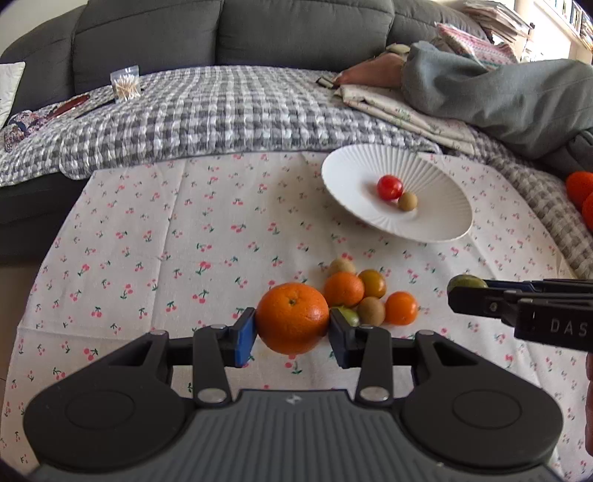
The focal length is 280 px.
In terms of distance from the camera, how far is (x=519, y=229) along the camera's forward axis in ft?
1.162

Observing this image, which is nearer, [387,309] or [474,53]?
[387,309]

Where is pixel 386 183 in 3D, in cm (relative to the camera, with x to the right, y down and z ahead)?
(12.7, -9.0, 35.7)

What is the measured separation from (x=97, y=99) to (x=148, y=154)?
0.491 meters

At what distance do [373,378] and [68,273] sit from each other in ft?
1.154

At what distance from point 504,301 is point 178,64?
1.000m

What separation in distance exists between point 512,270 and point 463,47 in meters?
0.694

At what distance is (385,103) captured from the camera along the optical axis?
0.475 meters

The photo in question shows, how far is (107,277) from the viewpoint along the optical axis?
0.259 m

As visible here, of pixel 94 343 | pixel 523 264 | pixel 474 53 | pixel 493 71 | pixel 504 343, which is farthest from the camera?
pixel 474 53

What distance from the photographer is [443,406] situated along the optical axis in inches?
2.03

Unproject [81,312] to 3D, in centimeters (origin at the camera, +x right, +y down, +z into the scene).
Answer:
(-22.7, 6.8, 22.6)

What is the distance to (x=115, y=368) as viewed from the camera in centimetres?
6.3

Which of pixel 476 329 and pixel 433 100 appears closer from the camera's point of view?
pixel 476 329

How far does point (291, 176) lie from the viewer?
15.66 inches

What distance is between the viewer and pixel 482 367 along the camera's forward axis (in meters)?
0.062

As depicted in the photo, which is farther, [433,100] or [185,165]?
[433,100]

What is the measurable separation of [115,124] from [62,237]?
0.239 metres

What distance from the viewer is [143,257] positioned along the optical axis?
11.20 inches

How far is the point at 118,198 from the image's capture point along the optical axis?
35.2 cm

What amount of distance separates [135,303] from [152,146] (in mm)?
289

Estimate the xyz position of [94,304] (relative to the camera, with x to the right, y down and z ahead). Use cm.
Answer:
(-21.2, 5.9, 23.5)

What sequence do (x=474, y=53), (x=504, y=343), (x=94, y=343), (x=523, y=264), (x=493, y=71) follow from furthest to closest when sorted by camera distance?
(x=474, y=53) → (x=493, y=71) → (x=523, y=264) → (x=504, y=343) → (x=94, y=343)
